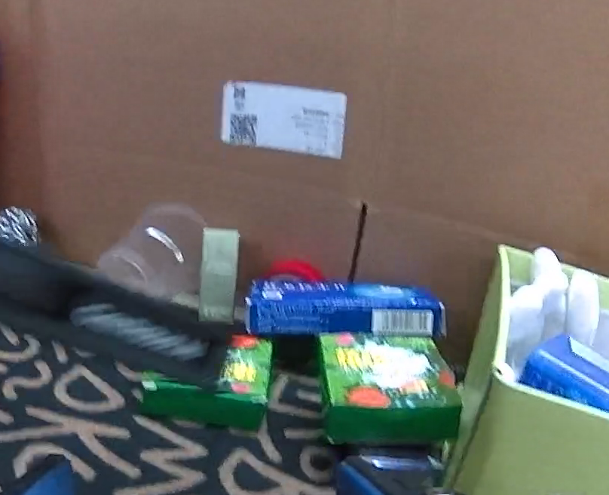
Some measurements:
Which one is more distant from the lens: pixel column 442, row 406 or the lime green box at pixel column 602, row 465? pixel column 442, row 406
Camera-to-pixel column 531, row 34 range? ~29.9 cm
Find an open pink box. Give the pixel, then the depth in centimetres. I don't see an open pink box.
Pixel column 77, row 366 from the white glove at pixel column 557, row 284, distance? ~26.0 cm
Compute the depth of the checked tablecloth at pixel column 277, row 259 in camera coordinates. I can't tell, because I don't see any checked tablecloth.
